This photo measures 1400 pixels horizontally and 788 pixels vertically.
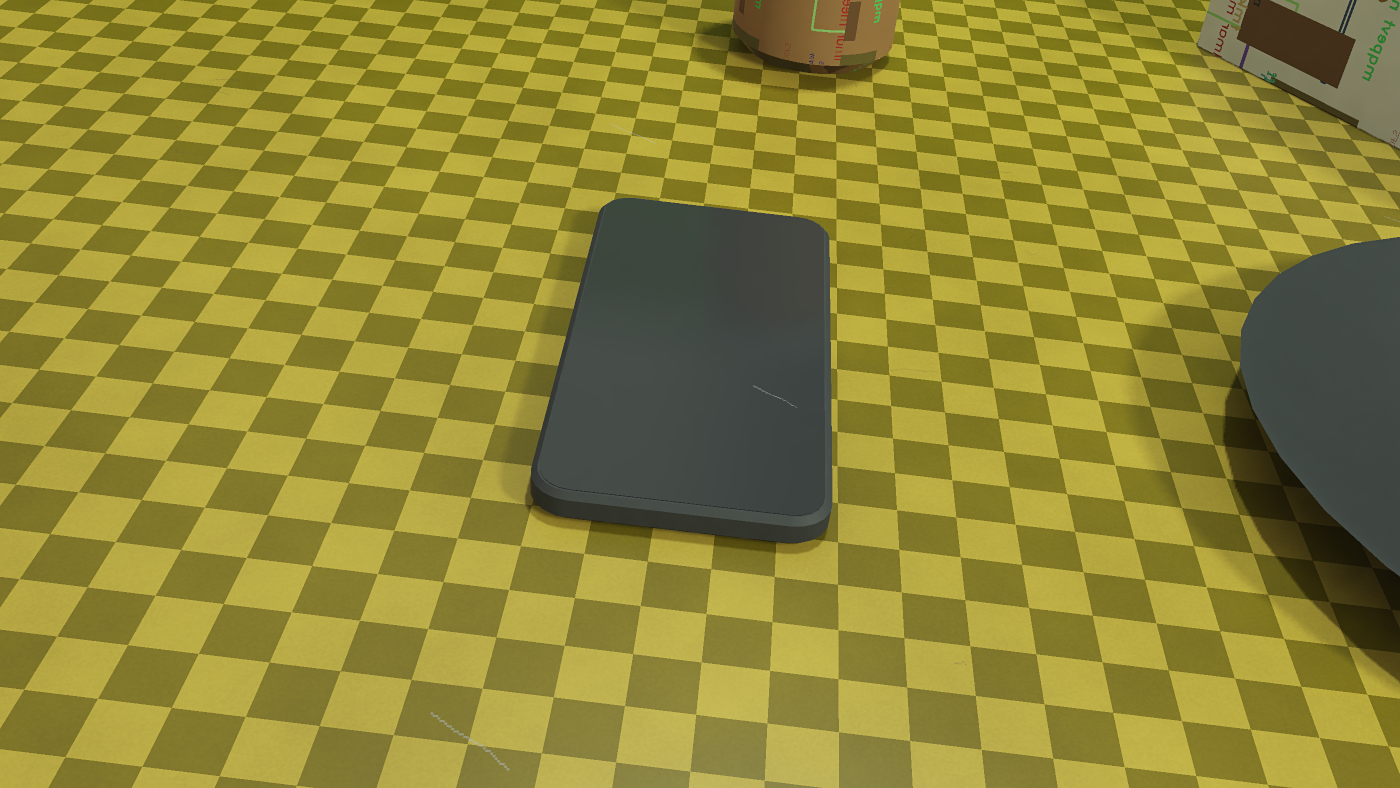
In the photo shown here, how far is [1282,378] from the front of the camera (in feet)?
1.23

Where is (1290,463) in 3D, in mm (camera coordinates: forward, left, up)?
(339, -140, -17)

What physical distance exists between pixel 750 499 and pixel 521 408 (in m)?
0.07

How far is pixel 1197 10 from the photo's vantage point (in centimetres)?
65.7

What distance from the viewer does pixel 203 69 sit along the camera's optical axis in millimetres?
507

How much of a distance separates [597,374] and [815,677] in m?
0.10

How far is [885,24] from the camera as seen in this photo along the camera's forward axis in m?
0.55

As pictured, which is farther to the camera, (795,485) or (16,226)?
(16,226)

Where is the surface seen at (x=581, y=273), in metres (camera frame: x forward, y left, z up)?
(0.418, 0.035, 0.035)

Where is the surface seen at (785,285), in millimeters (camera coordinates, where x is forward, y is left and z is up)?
(408, -24, 31)

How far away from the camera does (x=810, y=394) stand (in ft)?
1.20

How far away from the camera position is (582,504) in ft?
1.07

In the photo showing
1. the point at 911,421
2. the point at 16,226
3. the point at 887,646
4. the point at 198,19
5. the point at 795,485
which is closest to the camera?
the point at 887,646

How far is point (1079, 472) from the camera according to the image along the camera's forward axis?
0.36m

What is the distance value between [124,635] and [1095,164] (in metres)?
0.37

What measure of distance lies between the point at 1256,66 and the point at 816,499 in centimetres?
37.1

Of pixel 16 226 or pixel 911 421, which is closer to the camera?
pixel 911 421

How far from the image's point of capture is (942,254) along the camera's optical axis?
1.469ft

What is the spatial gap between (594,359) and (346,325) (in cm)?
7.1

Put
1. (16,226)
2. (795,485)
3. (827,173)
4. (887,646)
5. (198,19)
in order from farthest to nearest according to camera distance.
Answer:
(198,19) → (827,173) → (16,226) → (795,485) → (887,646)

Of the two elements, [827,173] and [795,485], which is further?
[827,173]

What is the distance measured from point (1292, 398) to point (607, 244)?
0.629 ft

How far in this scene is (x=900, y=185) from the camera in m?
0.48
